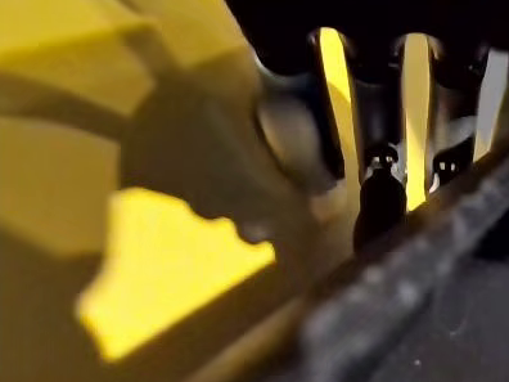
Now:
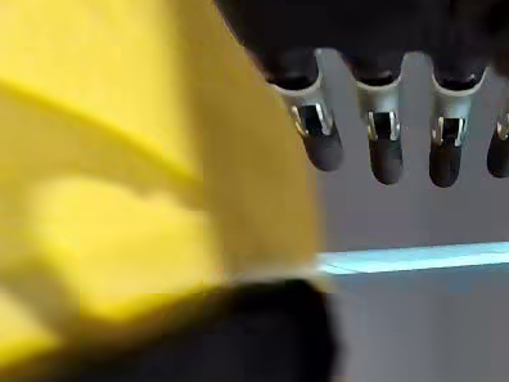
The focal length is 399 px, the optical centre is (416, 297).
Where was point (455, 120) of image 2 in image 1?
moved
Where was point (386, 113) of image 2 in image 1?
moved
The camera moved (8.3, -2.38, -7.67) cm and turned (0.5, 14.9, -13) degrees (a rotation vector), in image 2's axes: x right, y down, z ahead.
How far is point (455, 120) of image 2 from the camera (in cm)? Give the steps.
In image 1: it moved, so can't triangulate
Depth ~ 13.1 cm
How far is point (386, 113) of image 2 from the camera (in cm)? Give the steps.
In image 1: it moved, so can't triangulate
Depth ~ 14.7 cm
